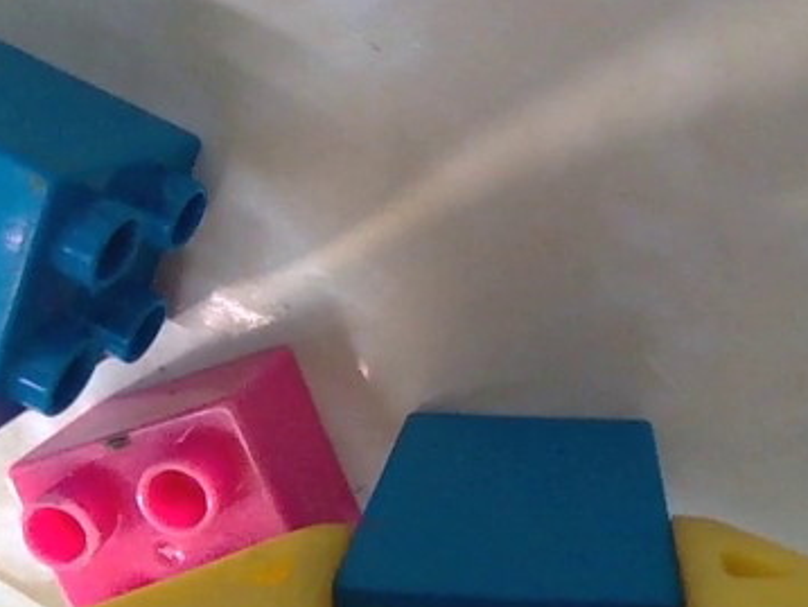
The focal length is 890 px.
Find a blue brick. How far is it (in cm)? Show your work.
Position in the image: (502, 542)
Edges: (337, 590), (680, 590)
Size in the image = 680 - 337 = 343 px
Physical size ≈ 3.0 cm
Distance = focal length × physical size / size in the image = 890 × 3.0 / 343 = 7.8 cm
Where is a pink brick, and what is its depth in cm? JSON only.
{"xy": [172, 479], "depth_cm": 10.1}
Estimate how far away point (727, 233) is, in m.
0.11
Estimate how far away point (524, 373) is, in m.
0.11
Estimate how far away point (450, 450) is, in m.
0.10
